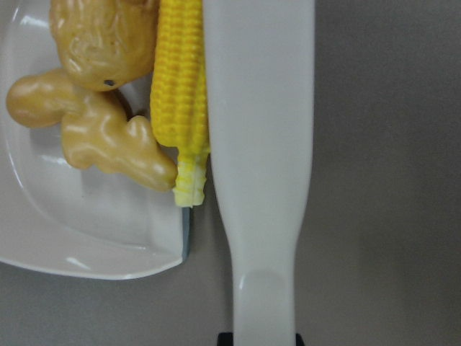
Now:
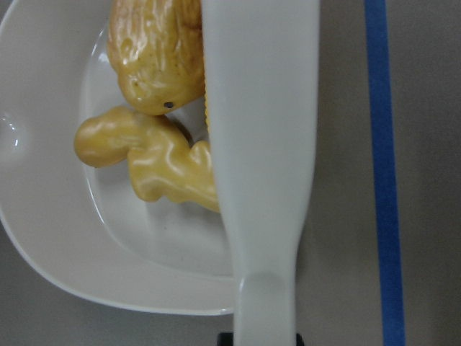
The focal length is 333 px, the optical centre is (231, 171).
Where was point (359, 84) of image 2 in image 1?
hidden
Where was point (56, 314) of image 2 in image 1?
out of view
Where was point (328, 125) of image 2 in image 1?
hidden
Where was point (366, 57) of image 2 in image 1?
hidden
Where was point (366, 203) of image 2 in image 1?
hidden
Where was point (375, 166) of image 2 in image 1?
hidden
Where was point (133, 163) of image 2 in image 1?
moved
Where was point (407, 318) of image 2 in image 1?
hidden
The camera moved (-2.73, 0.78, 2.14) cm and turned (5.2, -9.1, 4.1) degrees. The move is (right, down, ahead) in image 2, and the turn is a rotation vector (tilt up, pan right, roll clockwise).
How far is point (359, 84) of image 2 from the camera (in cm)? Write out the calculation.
Match in image 1: hidden, so can't triangulate
Depth ≈ 17.4 cm
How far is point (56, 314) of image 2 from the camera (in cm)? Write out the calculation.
Match in image 1: out of view, so can't triangulate
Depth ≈ 28.1 cm
